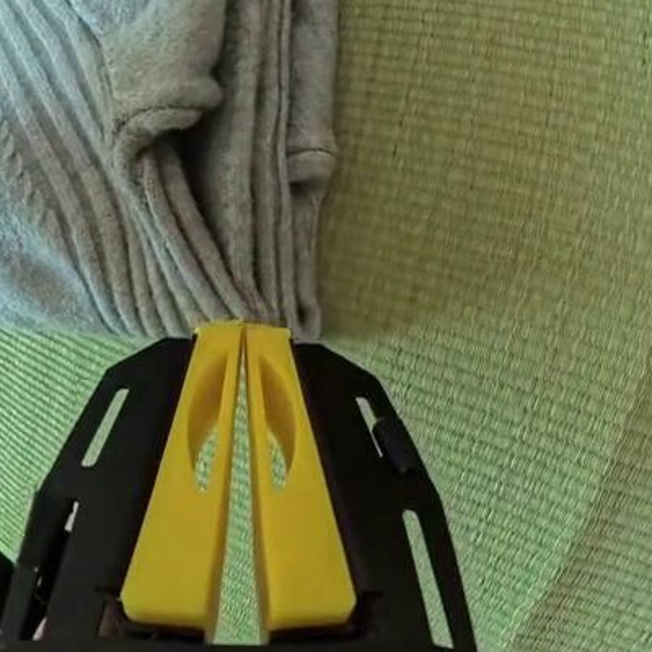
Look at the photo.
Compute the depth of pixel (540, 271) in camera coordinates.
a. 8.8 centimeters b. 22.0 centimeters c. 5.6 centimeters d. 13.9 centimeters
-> b. 22.0 centimeters
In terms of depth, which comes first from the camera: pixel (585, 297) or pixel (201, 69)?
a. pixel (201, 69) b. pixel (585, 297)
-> a. pixel (201, 69)
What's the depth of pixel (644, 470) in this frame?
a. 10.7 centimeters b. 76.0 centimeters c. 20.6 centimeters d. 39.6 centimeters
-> c. 20.6 centimeters
